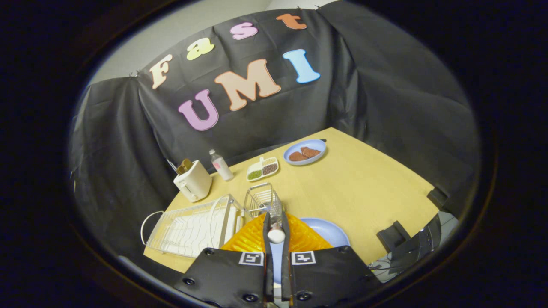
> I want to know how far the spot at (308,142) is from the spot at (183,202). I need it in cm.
82.8 cm.
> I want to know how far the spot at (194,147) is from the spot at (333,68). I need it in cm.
123.2 cm.
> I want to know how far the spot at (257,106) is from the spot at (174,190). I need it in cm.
106.7 cm.
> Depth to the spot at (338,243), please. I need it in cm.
22.8 cm.
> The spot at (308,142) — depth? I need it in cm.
70.5 cm.
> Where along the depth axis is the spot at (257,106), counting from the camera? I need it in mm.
863 mm.
